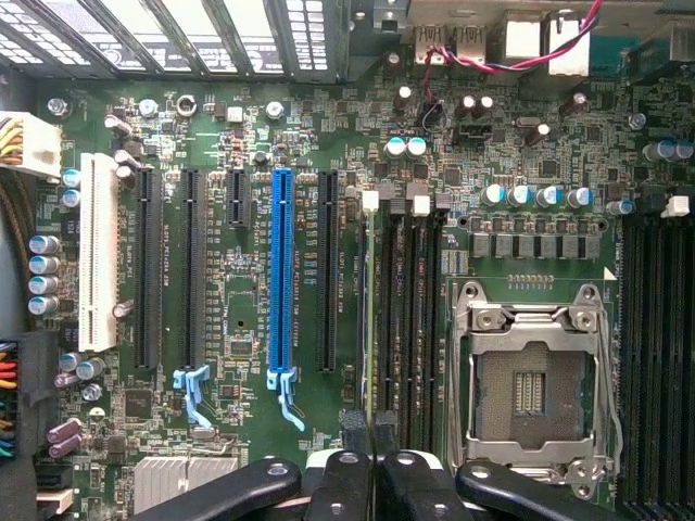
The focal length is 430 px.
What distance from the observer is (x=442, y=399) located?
0.662 feet

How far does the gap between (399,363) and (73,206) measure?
16.6 cm

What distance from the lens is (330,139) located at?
0.202 metres

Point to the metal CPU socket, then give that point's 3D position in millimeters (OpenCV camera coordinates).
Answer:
(528, 380), at (86, 55, 202)

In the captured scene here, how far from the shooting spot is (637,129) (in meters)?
0.204

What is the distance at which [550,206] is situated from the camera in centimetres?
20.3

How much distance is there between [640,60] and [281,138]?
0.564ft

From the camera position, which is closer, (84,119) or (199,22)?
(199,22)

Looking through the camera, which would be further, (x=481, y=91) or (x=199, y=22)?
(x=481, y=91)

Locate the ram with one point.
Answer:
(369, 314)

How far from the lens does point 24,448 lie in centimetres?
17.7

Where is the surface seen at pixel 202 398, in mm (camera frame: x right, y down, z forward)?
(-68, 63, 201)

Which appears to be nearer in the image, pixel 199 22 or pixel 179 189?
pixel 199 22

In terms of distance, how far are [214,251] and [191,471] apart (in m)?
0.102

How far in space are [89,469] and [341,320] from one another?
0.139m

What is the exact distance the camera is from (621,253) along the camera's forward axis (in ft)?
0.673

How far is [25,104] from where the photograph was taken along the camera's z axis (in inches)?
7.71

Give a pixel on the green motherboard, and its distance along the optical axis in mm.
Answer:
(250, 433), 202 mm

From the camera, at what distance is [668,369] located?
0.667 feet

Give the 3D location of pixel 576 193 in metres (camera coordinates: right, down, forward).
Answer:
(0.107, -0.033, 0.197)
